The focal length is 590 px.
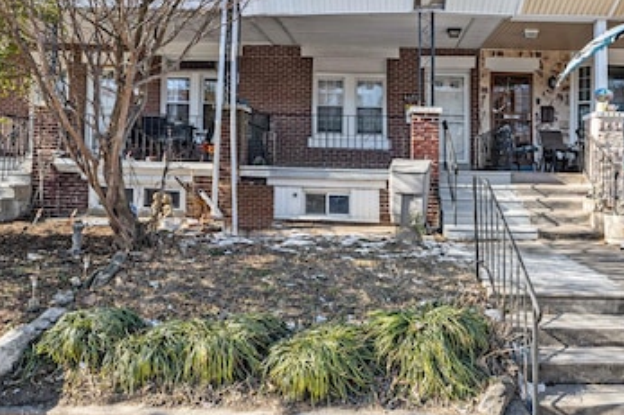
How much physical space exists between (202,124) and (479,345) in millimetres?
9451

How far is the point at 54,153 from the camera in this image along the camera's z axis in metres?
9.19

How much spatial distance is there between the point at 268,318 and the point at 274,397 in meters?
0.76

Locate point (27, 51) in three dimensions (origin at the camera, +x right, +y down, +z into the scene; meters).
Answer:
(-2.57, -1.44, 5.52)

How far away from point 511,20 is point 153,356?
317 inches

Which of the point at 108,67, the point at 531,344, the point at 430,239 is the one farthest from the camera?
the point at 430,239

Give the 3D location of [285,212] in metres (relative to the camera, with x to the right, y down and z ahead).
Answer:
(-0.38, 0.07, 9.07)

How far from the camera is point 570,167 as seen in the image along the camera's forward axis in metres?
11.3

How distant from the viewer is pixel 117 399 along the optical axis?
399cm

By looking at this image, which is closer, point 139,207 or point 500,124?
point 139,207

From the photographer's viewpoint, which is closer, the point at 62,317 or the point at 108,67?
the point at 62,317

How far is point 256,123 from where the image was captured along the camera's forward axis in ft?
33.0

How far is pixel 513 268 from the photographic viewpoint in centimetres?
532

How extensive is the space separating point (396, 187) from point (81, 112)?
3.89 meters

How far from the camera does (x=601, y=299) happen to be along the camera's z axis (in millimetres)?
4840

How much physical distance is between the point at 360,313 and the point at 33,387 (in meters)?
2.33

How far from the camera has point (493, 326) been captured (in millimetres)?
4401

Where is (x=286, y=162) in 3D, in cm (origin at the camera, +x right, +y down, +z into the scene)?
(-47, -92, 1189)

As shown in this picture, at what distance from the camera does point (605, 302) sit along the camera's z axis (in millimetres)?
4835

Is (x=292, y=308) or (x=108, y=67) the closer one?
(x=292, y=308)

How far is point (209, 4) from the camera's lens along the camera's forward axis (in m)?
6.42

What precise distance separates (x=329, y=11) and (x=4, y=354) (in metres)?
6.76

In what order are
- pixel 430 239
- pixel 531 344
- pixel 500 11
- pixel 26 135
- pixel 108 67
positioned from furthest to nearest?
pixel 26 135, pixel 500 11, pixel 430 239, pixel 108 67, pixel 531 344
